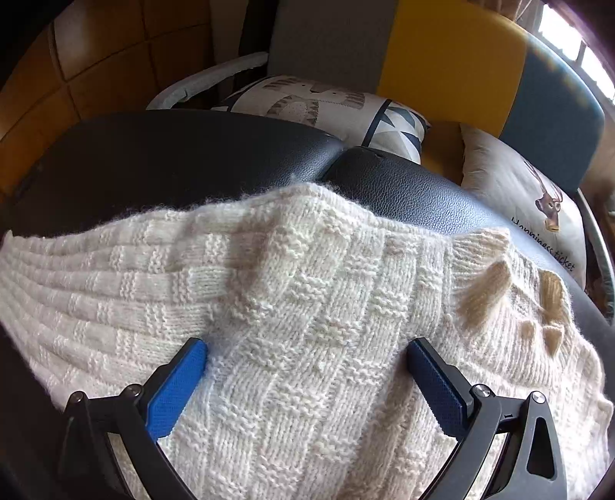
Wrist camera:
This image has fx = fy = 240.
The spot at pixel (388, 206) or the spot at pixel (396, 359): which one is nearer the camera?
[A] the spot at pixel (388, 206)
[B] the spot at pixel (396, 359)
B

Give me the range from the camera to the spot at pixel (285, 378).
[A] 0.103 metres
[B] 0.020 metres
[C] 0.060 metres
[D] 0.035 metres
A

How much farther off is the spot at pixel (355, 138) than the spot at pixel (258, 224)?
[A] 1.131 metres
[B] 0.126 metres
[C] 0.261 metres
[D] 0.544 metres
C

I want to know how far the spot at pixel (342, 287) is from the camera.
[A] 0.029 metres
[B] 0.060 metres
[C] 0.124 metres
C

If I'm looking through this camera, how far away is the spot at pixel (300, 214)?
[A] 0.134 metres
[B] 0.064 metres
A

